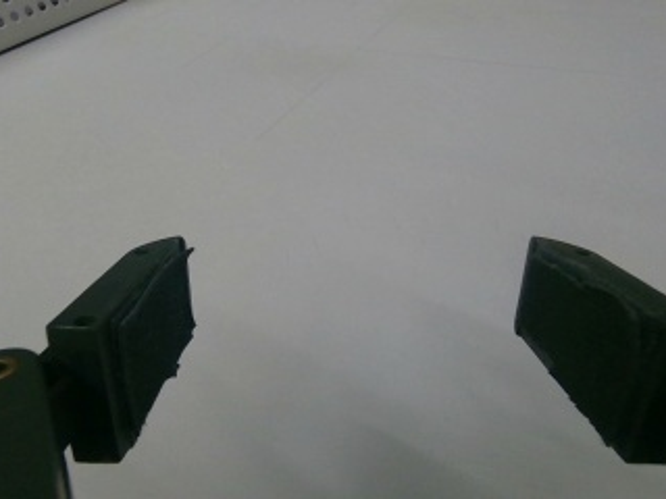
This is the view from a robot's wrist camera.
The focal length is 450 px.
viewer distance to point (159, 416) ... 5 inches
distance from point (19, 240) to point (479, 458) ... 8 inches
camera range to point (19, 240) ... 8 inches
distance from camera to point (336, 82) ... 12 inches
further back: point (479, 458) or point (150, 327) ... Point (479, 458)
depth to point (182, 186) ... 9 inches
camera-to-point (448, 217) distance ... 8 inches
